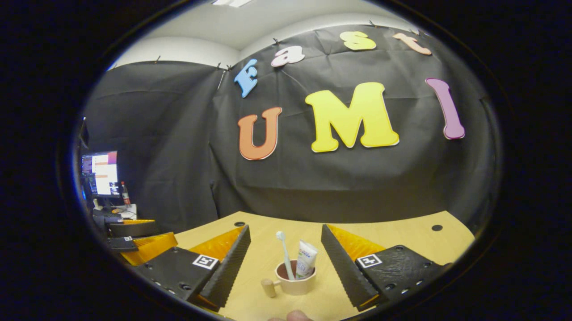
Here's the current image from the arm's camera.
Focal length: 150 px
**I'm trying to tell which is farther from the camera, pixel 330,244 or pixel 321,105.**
Pixel 321,105.

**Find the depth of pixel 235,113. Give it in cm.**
90.9 centimetres.

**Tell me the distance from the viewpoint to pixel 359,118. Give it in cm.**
50.6 centimetres.

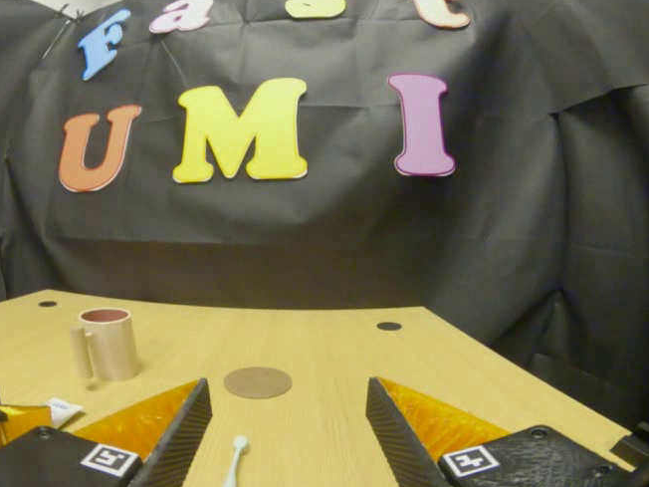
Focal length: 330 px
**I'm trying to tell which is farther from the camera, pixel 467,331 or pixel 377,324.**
Pixel 467,331.

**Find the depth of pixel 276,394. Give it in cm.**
35.0 centimetres.

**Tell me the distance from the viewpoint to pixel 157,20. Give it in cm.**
79.4 centimetres.

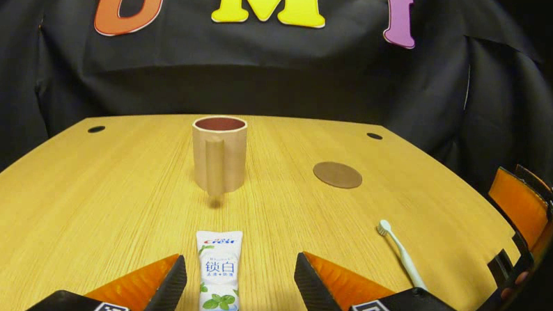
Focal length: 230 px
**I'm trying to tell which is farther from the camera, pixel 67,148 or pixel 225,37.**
Pixel 225,37.

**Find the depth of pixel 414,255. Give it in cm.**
20.1 centimetres.

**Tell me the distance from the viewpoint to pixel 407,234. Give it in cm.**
23.8 centimetres.

